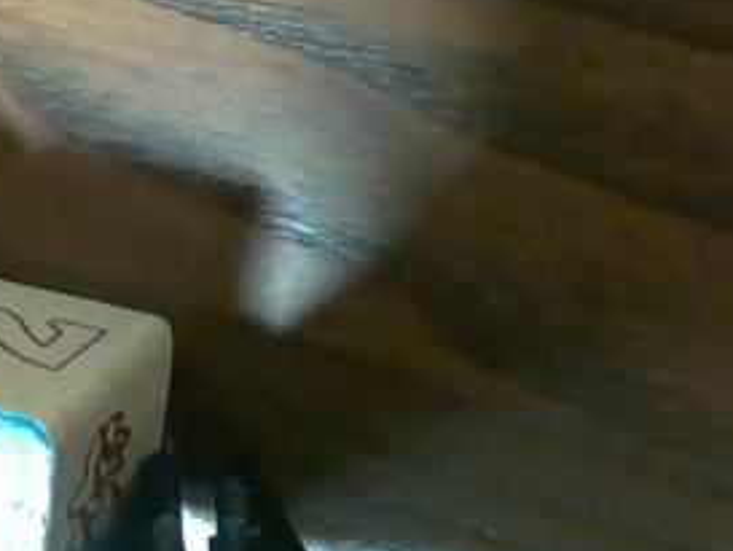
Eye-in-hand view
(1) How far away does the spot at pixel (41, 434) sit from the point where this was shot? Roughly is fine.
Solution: about 7 cm
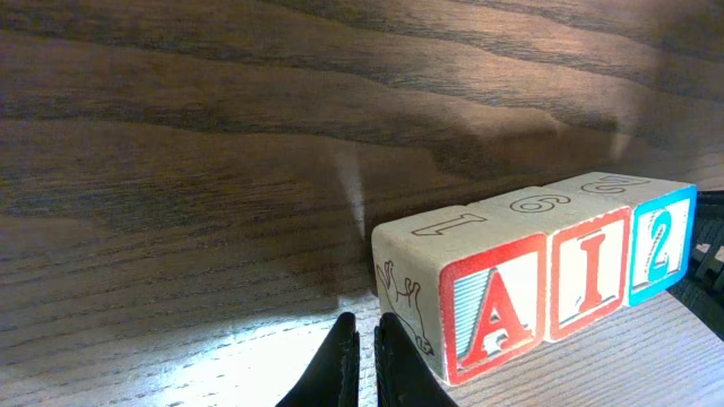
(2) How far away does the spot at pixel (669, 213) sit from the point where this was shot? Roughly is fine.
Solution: about 10 cm
